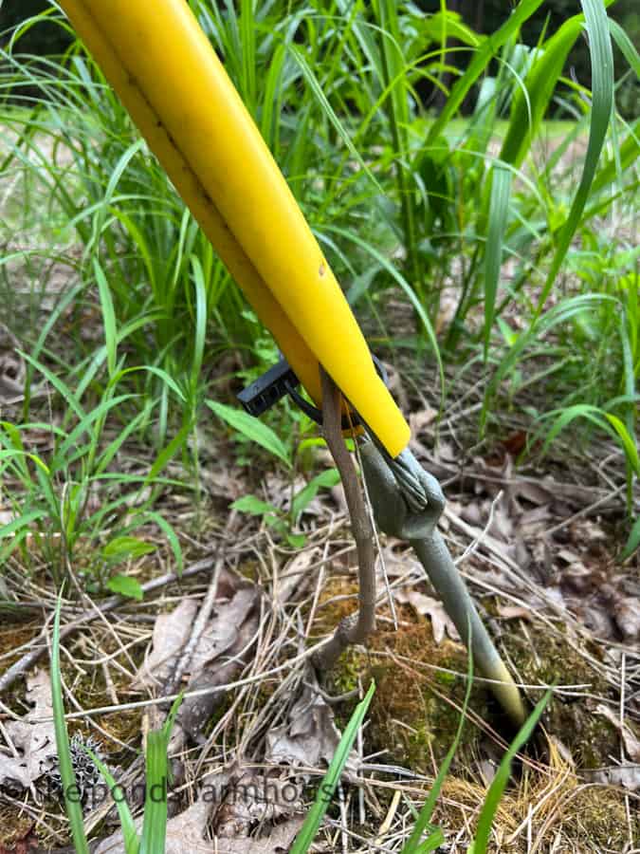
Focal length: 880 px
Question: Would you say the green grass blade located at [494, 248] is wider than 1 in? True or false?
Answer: false

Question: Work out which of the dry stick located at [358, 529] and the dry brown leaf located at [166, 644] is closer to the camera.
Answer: the dry stick

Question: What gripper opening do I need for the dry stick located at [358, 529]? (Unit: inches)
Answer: 0.4 in

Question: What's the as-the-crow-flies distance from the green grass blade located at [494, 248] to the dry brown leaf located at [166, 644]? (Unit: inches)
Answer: 14.7 in

